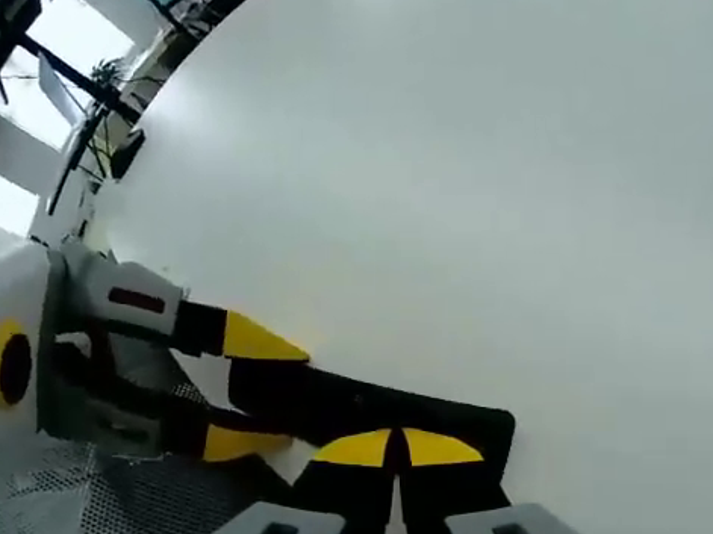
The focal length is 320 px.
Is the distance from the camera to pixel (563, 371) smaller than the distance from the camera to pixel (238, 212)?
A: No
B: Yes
B
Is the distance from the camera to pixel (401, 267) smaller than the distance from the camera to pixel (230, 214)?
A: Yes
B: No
A
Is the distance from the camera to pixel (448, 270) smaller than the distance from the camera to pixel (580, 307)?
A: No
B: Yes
A
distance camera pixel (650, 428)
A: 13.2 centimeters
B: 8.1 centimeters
B
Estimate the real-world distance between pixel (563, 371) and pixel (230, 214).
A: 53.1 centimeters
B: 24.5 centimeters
B
